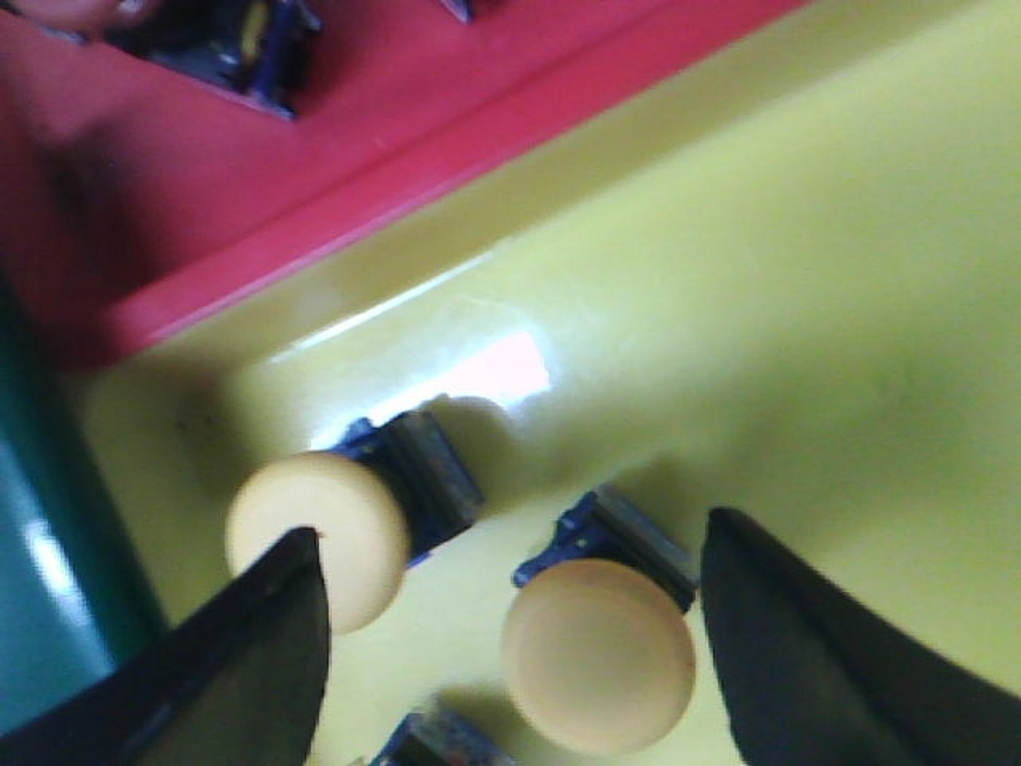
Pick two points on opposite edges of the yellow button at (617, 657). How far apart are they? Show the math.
Real size: about 3.6 cm
Edge pixels: (503, 657), (693, 657)
Apparent size = 693 - 503 = 190 px
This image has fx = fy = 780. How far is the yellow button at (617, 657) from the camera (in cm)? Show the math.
Distance = focal length * real size / apparent size = 780 * 3.6 / 190 = 14.8 cm
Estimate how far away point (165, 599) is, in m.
0.198
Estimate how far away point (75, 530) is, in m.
0.183
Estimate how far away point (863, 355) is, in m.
0.209
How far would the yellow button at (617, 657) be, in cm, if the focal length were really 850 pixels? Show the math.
Distance = focal length * real size / apparent size = 850 * 3.6 / 190 = 16.1 cm
